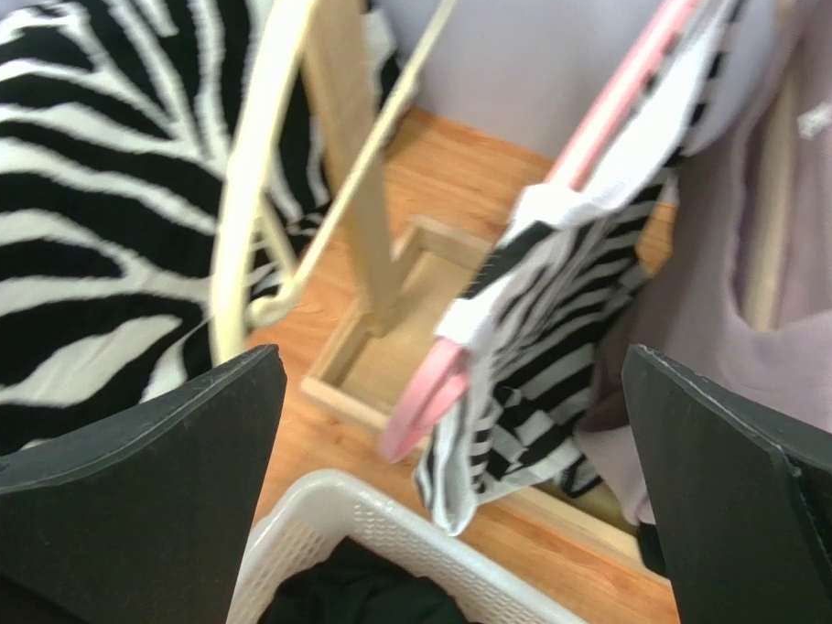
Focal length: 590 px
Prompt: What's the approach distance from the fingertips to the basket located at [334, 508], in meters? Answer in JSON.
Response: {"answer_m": 0.094}

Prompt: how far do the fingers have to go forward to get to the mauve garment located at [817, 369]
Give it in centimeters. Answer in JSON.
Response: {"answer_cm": 1.1}

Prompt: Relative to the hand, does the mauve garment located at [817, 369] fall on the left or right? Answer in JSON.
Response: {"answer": "right"}

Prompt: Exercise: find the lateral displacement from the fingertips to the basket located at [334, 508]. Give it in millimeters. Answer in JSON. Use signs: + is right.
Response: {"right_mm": -102}

